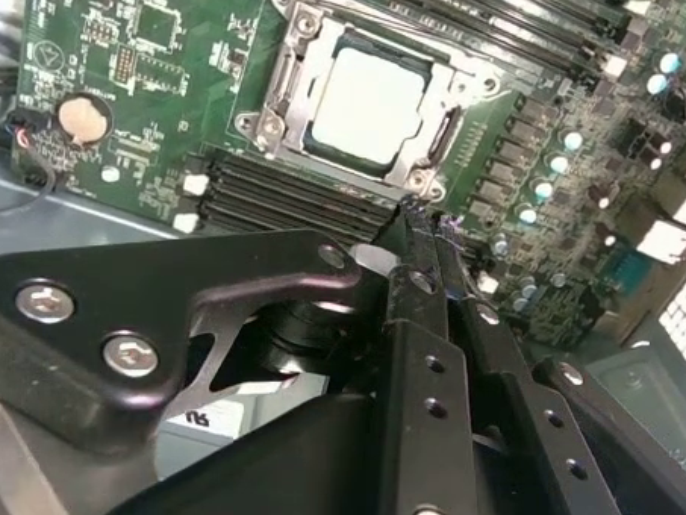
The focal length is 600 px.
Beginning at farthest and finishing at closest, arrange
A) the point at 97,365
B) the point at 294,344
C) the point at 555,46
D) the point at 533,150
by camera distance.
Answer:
the point at 533,150
the point at 555,46
the point at 294,344
the point at 97,365

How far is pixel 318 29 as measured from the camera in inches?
9.67

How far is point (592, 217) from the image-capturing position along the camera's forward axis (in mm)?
291

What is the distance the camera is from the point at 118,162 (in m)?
0.284

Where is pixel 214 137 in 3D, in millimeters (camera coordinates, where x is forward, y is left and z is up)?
(276, 58, 54)

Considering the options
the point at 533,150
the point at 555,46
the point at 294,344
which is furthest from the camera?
the point at 533,150

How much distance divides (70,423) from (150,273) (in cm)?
2.4

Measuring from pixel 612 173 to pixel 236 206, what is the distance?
0.589ft

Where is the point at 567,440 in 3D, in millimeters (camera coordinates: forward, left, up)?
(85, -33, -27)

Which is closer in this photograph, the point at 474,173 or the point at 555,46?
the point at 555,46

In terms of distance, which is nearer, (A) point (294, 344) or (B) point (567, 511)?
(B) point (567, 511)

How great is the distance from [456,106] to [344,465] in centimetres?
21.5

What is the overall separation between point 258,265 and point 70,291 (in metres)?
0.030

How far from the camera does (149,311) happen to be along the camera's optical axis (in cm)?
7.9

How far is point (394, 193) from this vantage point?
287mm

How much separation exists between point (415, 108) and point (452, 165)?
1.39 inches

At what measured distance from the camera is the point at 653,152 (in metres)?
0.267

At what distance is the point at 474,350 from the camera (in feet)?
0.354

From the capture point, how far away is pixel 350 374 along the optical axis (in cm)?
11.1

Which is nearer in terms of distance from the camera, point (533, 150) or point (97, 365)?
point (97, 365)

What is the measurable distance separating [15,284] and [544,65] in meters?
0.236

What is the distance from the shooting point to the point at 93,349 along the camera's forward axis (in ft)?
0.227

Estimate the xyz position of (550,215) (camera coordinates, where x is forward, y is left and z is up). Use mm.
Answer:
(292, -102, 21)
